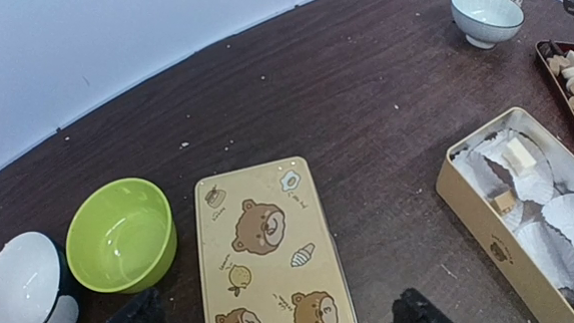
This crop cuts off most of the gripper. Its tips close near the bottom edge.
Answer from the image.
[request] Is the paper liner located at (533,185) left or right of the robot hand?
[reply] Right
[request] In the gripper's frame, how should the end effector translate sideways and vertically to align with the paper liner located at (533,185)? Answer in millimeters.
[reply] 254 millimeters right, 69 millimeters down
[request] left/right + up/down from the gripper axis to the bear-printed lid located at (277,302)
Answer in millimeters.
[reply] 1 millimeter left / 135 millimeters down
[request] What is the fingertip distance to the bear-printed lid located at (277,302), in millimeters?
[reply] 171 millimeters
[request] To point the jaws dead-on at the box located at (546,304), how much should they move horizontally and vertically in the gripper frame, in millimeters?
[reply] 204 millimeters right, 104 millimeters down
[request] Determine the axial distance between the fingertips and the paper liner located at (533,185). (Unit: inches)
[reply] 6.4 inches
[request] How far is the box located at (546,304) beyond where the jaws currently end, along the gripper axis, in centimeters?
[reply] 4.8 centimeters
